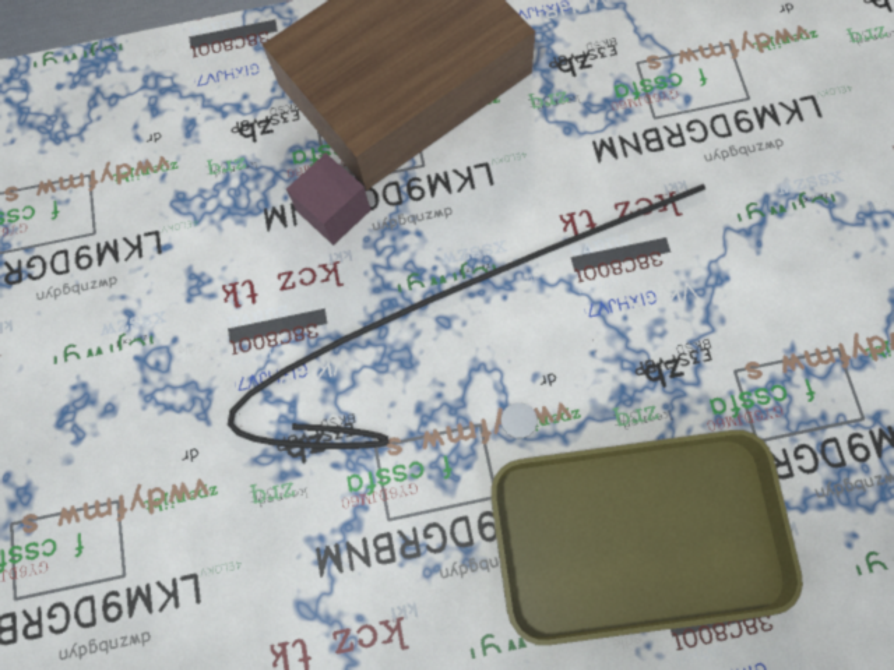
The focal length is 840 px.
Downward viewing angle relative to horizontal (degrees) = 73
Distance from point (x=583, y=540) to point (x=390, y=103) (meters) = 0.253
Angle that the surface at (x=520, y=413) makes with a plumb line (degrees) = 90
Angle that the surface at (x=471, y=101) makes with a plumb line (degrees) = 0
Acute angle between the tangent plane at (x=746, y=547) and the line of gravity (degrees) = 90
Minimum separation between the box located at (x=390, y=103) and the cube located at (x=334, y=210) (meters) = 0.007
